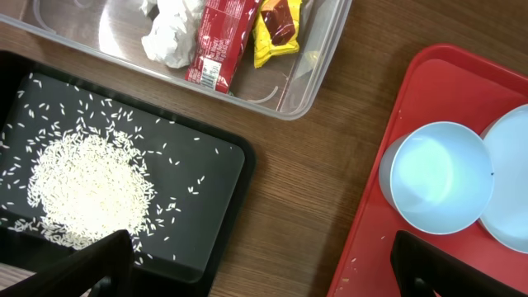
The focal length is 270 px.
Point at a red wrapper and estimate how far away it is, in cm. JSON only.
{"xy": [229, 15], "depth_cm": 24.9}
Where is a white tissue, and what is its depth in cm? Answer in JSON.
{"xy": [169, 44], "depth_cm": 23.5}
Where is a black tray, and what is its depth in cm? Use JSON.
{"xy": [182, 276], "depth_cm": 29.6}
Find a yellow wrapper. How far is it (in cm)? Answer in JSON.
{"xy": [266, 49], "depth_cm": 27.9}
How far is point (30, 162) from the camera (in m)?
0.276
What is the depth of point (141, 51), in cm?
28.8
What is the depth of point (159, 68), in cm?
28.9
